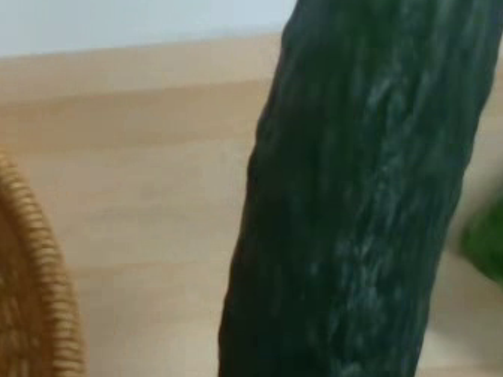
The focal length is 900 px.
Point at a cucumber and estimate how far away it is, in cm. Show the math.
Position in the image: (392, 35)
Edge pixels: (246, 194), (443, 241)
Size in pixels = sqrt((443 - 246)^2 + (241 - 194)^2) = 203 px
Actual size: about 3.0 cm
Depth = focal length * actual size / size in pixels = 900 * 3.0 / 203 = 13.3 cm
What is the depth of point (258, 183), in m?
0.140
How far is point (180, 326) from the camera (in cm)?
34.1
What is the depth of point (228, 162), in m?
0.355
